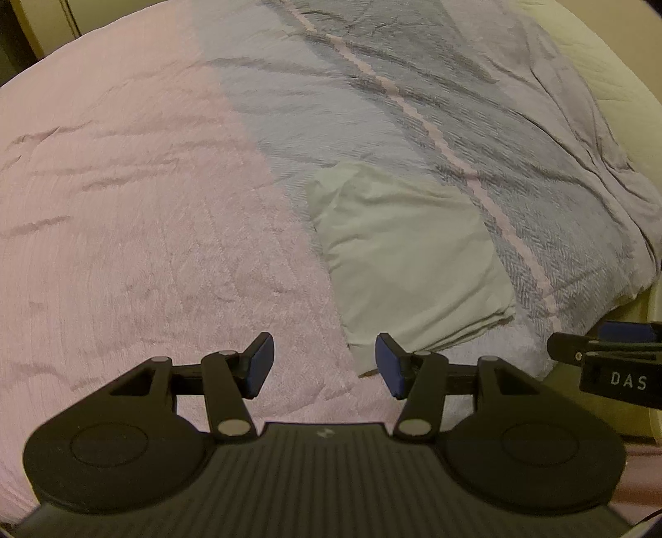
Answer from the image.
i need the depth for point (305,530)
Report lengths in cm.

3.7 centimetres

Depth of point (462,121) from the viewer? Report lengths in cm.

46.9 centimetres

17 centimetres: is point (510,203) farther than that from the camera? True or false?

True

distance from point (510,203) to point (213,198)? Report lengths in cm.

43.5 centimetres

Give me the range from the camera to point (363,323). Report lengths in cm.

32.5 centimetres

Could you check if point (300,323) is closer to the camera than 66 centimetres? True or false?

True

